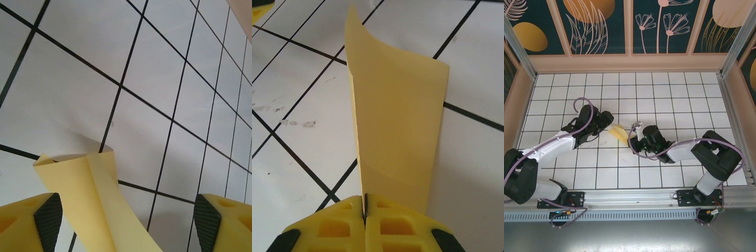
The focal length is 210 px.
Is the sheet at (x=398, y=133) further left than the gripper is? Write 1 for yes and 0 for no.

0

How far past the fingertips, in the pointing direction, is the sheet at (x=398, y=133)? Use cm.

Around 6.0 cm.

